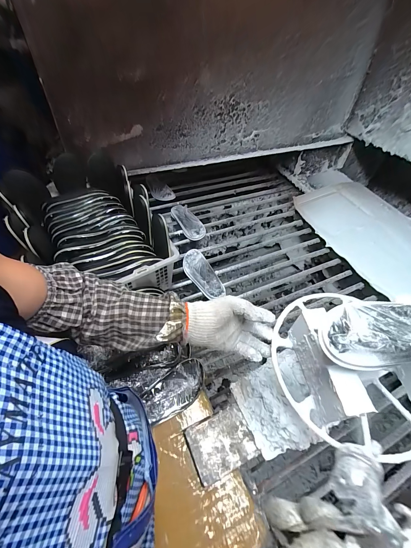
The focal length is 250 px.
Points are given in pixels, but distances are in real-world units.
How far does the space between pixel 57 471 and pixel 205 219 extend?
1.099 m

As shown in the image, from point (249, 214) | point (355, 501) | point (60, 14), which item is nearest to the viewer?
point (355, 501)

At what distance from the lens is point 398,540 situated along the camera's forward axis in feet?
0.469

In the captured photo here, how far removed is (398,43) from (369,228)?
0.685m

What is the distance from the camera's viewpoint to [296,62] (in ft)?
3.023

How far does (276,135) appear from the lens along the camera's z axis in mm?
1109

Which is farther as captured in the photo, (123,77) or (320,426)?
(123,77)

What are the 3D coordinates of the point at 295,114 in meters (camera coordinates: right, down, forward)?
(0.393, -0.701, 1.077)

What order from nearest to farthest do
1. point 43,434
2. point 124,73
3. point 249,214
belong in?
1. point 43,434
2. point 124,73
3. point 249,214

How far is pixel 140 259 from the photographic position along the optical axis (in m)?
0.660

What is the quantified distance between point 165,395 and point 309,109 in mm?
1265

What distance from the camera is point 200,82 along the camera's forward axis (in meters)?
0.826

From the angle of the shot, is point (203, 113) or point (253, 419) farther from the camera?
point (203, 113)

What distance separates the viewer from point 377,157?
147.3cm

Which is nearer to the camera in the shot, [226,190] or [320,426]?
[320,426]

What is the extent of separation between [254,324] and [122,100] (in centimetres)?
93.3

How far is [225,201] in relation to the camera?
1.238 meters

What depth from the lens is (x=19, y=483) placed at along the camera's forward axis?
0.618 ft

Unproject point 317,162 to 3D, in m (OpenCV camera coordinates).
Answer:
(0.607, -0.605, 1.334)

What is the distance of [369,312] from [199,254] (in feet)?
2.170

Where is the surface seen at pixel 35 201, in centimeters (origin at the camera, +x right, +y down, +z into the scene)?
(-54.5, -23.1, 78.8)

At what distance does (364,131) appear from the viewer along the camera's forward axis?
1182 mm

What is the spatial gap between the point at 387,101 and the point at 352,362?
127.9 centimetres
